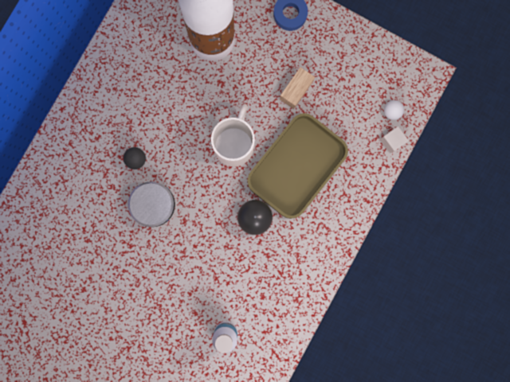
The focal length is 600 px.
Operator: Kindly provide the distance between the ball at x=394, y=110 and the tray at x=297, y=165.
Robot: 210 mm.
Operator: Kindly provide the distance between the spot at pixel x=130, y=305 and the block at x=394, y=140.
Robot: 590 mm.
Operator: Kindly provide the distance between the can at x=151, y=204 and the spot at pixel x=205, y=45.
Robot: 307 mm.
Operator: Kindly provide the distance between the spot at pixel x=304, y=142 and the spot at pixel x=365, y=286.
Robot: 916 mm.
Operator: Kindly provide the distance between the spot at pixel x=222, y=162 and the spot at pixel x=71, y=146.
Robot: 294 mm.
